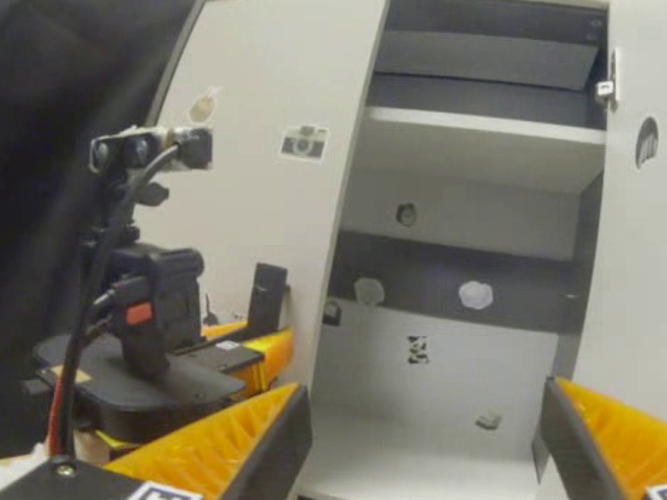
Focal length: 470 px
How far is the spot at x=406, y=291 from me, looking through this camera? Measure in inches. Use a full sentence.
The range from the camera to the spot at x=406, y=291 is 26.8 inches.

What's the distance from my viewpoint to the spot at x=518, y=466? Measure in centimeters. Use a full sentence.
In this image, the depth of the spot at x=518, y=466 is roughly 50.2 centimeters.

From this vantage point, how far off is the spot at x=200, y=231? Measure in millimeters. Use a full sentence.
The spot at x=200, y=231 sits 456 millimeters from the camera.

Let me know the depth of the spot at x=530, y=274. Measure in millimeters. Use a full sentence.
The depth of the spot at x=530, y=274 is 606 millimeters.

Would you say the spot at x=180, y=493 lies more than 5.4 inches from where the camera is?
no

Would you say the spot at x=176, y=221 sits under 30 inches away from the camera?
yes

